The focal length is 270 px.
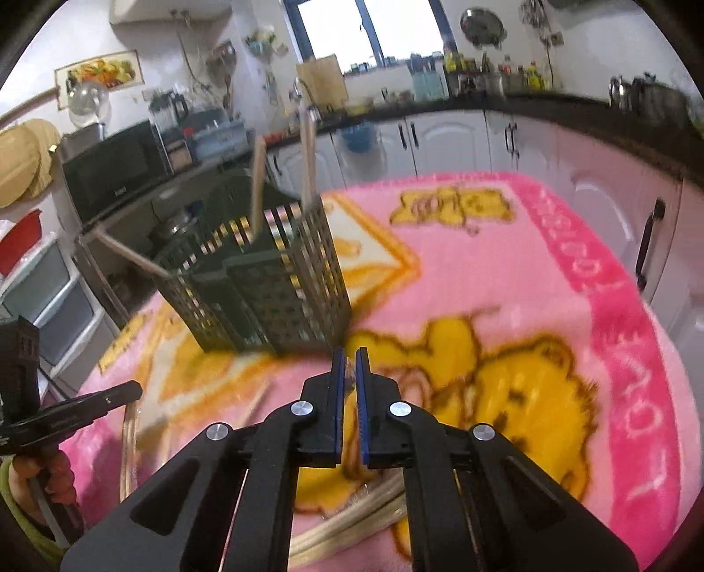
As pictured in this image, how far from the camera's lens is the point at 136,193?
697mm

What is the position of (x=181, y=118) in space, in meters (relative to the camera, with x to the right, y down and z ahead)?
(-0.776, -0.784, 0.880)

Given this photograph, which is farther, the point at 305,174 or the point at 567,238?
the point at 567,238

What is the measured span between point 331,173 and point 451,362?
4.718ft

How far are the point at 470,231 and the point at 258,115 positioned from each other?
1815mm

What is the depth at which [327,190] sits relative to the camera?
1505mm

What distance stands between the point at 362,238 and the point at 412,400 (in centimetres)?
26.7

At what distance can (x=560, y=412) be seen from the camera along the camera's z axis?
121mm

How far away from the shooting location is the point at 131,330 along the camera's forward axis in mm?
381

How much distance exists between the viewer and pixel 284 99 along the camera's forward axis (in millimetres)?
1653

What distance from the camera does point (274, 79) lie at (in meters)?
1.552

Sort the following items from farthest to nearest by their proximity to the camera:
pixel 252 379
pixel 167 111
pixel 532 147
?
1. pixel 167 111
2. pixel 532 147
3. pixel 252 379

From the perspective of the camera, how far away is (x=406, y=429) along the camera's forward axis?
0.070 metres

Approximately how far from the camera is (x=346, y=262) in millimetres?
352

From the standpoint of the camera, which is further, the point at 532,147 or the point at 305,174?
the point at 532,147

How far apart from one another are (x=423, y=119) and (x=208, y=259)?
129.3 centimetres

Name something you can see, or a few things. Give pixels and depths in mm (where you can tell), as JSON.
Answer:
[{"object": "microwave", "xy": [115, 172]}, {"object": "blanket", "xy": [352, 519], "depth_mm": 113}, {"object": "dark green slotted utensil basket", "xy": [273, 291], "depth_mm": 195}]

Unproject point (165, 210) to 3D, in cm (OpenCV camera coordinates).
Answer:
(-100.3, -42.5, 117.9)
